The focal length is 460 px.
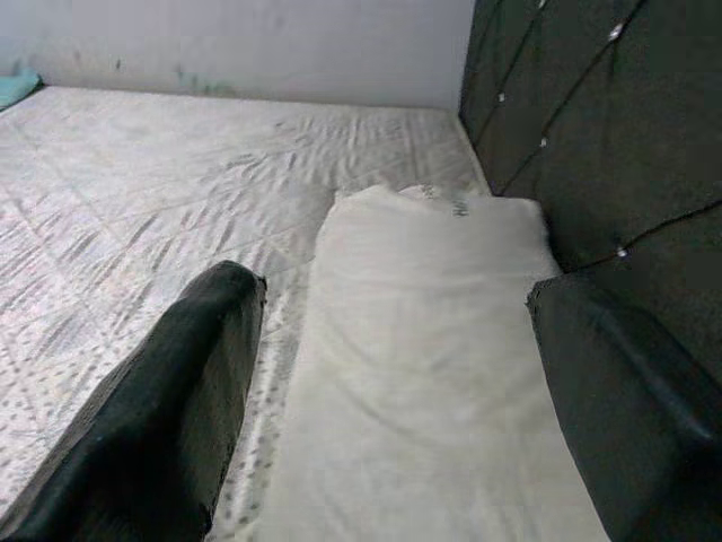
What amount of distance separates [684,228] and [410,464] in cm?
30.1

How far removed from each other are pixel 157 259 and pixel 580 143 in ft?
2.05

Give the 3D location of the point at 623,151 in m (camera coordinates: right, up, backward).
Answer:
(0.272, 0.122, -0.481)

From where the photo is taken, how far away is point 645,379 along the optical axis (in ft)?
0.22

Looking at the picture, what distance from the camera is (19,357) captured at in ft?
1.83

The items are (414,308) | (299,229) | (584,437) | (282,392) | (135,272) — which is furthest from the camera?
(299,229)

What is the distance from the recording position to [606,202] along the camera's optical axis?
1.669 feet

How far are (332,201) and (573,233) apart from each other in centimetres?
45.6

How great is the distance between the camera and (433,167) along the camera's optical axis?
101.6 centimetres

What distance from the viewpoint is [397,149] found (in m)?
1.09

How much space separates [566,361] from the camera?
9.0 cm

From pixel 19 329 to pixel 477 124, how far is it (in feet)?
3.07

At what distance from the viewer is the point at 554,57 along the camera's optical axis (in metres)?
0.65

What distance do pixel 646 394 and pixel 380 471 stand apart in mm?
282

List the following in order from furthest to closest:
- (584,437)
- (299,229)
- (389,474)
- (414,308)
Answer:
(299,229), (414,308), (389,474), (584,437)

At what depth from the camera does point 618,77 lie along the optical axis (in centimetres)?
49.5

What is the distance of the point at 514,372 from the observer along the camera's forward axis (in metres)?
0.37

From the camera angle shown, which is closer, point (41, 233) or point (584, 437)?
point (584, 437)

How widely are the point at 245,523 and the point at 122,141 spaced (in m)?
0.94

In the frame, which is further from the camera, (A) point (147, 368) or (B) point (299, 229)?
(B) point (299, 229)

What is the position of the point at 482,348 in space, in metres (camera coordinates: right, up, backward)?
(0.099, -0.065, -0.384)

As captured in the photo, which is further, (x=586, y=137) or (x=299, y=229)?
(x=299, y=229)

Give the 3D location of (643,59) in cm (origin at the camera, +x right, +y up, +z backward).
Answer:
(27.6, 20.7, -45.4)
